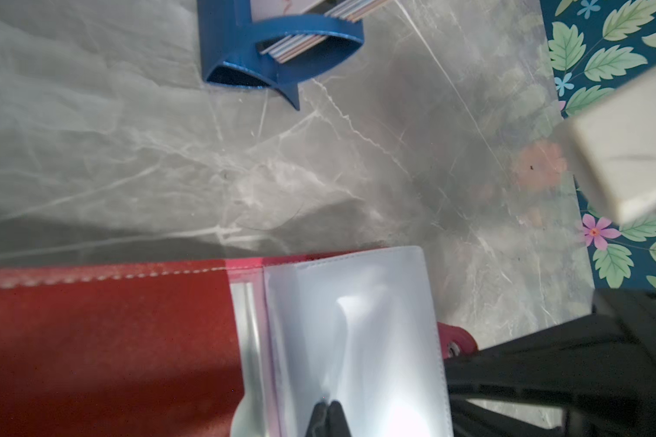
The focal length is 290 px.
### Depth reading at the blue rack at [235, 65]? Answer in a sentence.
The picture puts the blue rack at [235, 65] at a depth of 10.4 centimetres.

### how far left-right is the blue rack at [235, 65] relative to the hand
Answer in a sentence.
The lateral shift required before the jaws line up with the blue rack at [235, 65] is 3.6 centimetres to the left.

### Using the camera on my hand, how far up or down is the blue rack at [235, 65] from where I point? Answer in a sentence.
Measured in the wrist cam image, the blue rack at [235, 65]'s vertical distance from the end effector's aim line is 9.7 centimetres up.

